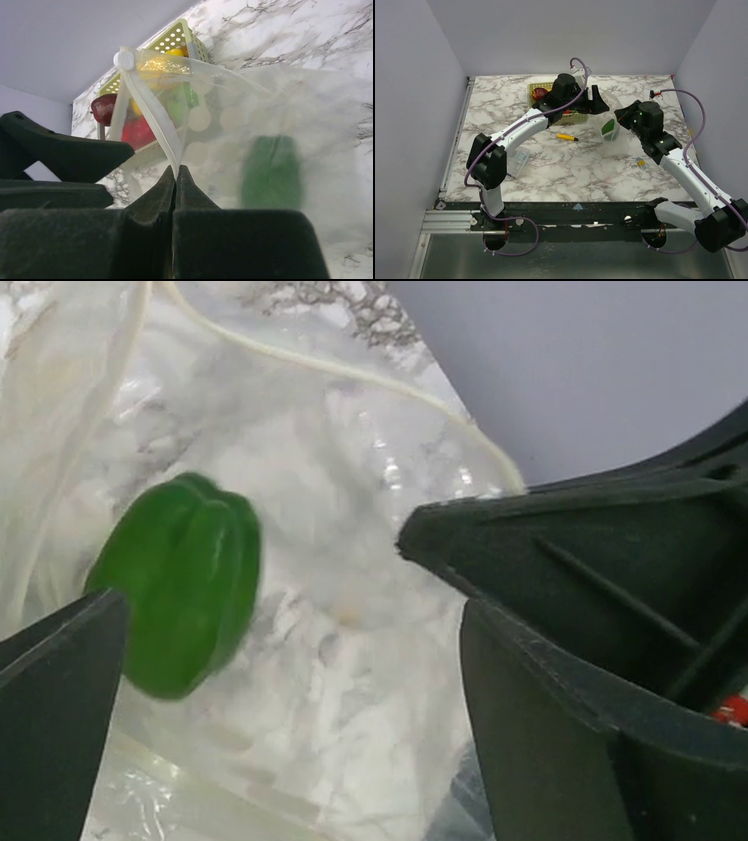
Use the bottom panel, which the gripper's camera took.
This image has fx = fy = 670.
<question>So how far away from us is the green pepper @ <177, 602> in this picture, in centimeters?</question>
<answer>26.8</answer>
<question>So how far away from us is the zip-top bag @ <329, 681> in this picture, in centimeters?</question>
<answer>46.4</answer>
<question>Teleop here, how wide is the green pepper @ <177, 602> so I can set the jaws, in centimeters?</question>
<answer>7.1</answer>
